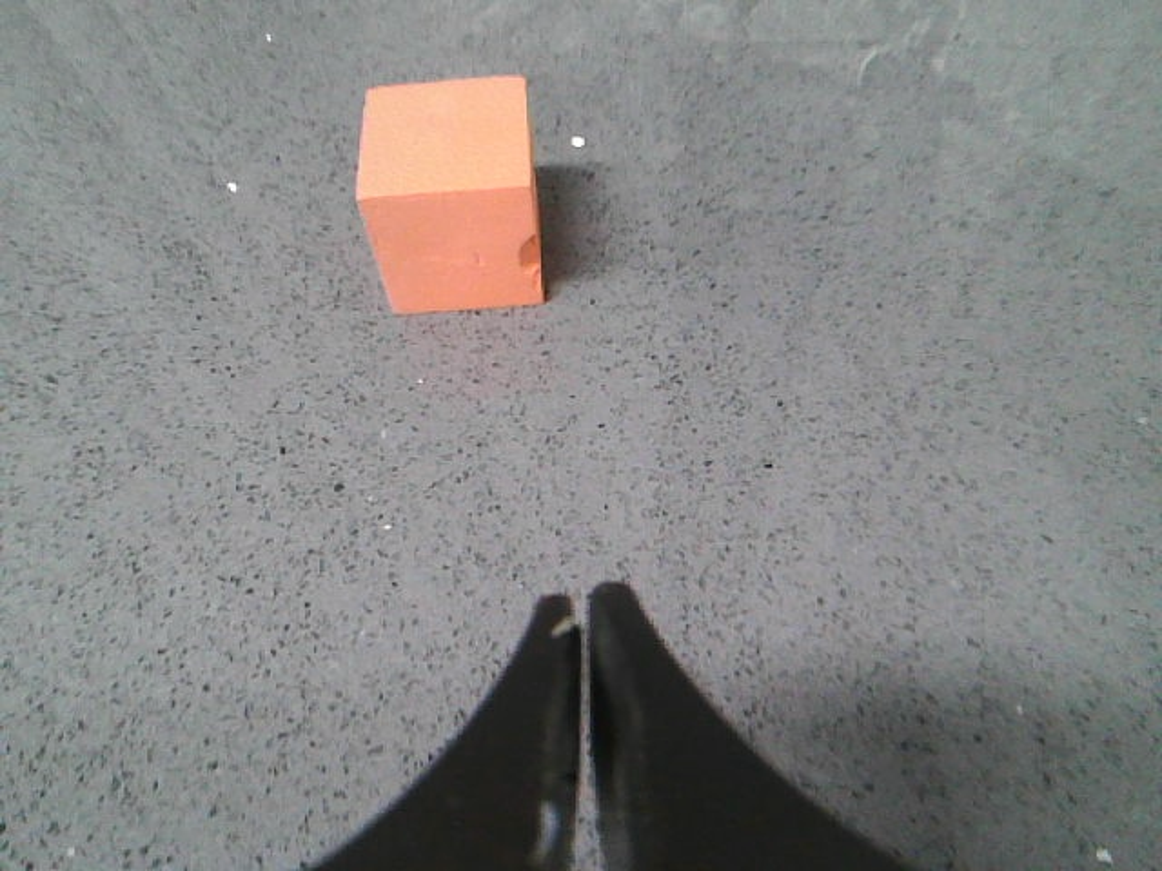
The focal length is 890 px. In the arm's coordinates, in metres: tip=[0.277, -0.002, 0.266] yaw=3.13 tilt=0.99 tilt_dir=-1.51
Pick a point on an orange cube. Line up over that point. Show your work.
Orange cube: at (452, 191)
Where the gripper would land: (654, 868)
Gap right in the picture: about -0.051 m
Gap up in the picture: about 0.196 m
Picture right, in the arm's axes = (cos(yaw), sin(yaw)) = (cos(3.13), sin(3.13)) = (-1.000, 0.012)
Picture up, in the arm's axes = (-sin(yaw), cos(yaw)) = (-0.012, -1.000)
Move = gap right * picture right + gap up * picture up = -0.051 * (-1.000, 0.012) + 0.196 * (-0.012, -1.000) = (0.049, -0.197) m
New position = tip + move = (0.277, -0.002) + (0.049, -0.197) = (0.326, -0.199) m
Distance to move = sqrt(0.049^2 + (-0.197)^2) = 0.203 m
Lined up already (within 0.02 m)? 0.203 >= 0.02, so no
